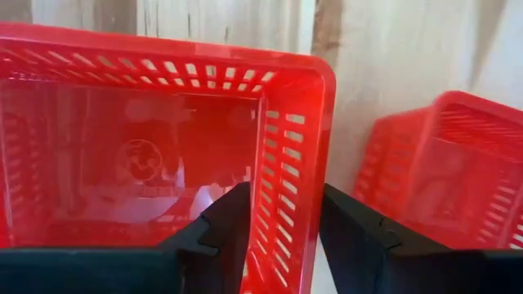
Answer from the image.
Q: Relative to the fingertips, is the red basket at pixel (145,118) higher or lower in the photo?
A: higher
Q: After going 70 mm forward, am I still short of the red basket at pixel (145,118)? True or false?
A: false
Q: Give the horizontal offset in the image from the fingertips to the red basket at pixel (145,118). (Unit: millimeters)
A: 68 mm to the left
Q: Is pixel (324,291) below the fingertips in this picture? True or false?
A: true
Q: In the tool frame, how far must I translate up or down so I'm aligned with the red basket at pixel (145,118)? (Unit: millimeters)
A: 25 mm up
